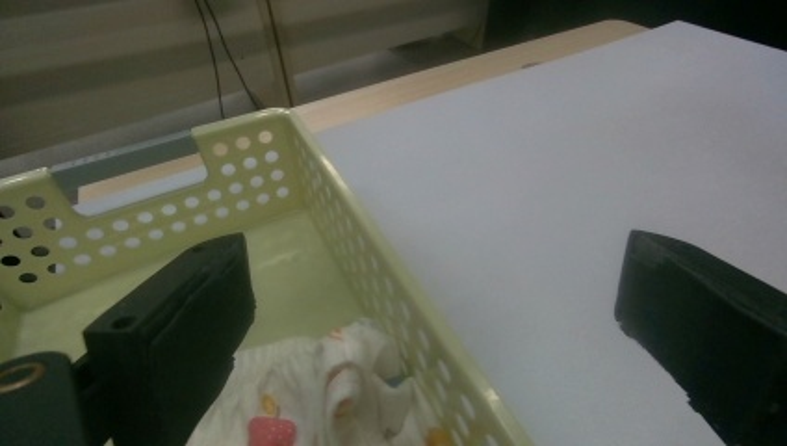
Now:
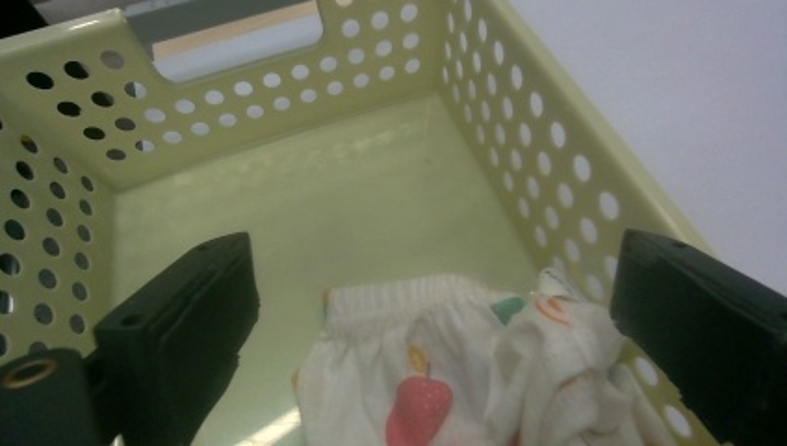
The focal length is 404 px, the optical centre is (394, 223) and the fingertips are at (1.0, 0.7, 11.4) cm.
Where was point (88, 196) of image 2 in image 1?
out of view
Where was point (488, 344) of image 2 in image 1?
[316, 379]
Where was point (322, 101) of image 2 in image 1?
[212, 222]
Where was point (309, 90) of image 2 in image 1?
[200, 214]
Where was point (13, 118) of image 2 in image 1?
out of view
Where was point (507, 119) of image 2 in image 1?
[333, 221]
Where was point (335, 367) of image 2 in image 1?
[205, 425]
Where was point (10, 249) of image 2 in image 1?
out of view
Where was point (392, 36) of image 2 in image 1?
[262, 172]
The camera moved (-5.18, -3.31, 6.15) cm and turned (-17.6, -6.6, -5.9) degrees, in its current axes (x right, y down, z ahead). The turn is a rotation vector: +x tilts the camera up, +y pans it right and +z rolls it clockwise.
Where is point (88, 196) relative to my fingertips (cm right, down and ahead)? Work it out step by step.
Match in image 1: out of view, so can't triangulate
Depth by eye ≈ 19.8 cm
Right of the camera ≈ -15.2 cm
Down from the camera ≈ -1.3 cm
From the fingertips = (right, down, depth) - fingertips = (-15.2, -1.3, 19.8) - (1.0, 0.7, 11.4) = (-16.2, -2.0, 8.4) cm
If I closed now, would that point be between the fingertips? no
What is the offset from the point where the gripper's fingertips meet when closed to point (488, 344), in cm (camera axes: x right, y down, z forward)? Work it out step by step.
Match in image 1: (316, 379)
Lens distortion: small
Corrected for the turn = (316, 379) rotated by (17.6, 6.6, 5.9) degrees = (359, 241)
Shift in x = 359 - 488 = -129 px
Pixels from centre = 359 - 394 = -35 px
Depth = (focal length * move right - pixels from centre * move ahead) / shift = (404 * (-5.18) - (-35) * 6.15) / (-129) = (-2092.72 - (-215.25)) / (-129) = -1877.47 / (-129) = 14.6 cm
Right of the camera = (x - centre x) * depth / focal length = (488 - 394) * 14.6 / 404 = 3.4 cm
Down from the camera = (y - centre y) * depth / focal length = (344 - 223) * 14.6 / 404 = 4.4 cm
From the fingertips = (right, down, depth) - fingertips = (3.4, 4.4, 14.6) - (1.0, 0.7, 11.4) = (2.4, 3.7, 3.2) cm
If I closed now, would that point be between the fingertips? no
